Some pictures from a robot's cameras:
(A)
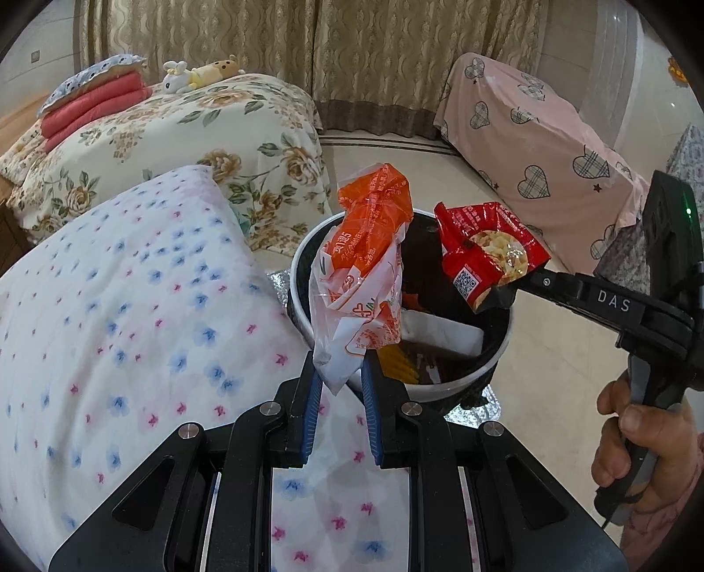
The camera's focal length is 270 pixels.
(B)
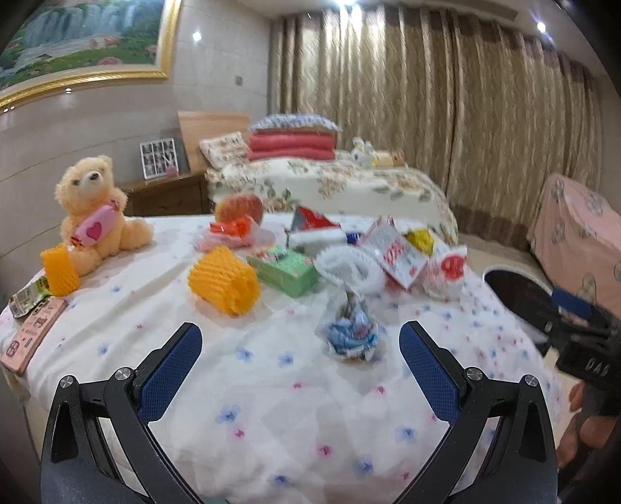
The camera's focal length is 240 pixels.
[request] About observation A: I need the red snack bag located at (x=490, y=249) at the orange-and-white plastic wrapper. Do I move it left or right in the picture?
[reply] left
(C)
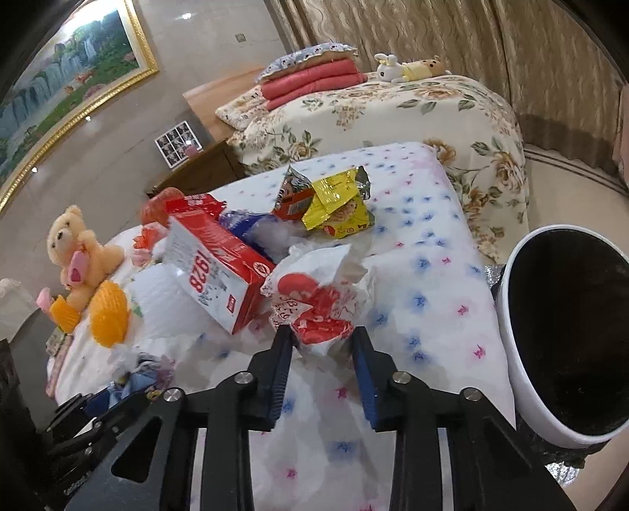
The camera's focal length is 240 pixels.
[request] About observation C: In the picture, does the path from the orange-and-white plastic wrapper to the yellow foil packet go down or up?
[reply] up
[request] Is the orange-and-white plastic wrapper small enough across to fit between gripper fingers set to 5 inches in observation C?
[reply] yep
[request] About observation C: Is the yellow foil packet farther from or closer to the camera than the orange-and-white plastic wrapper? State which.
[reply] farther
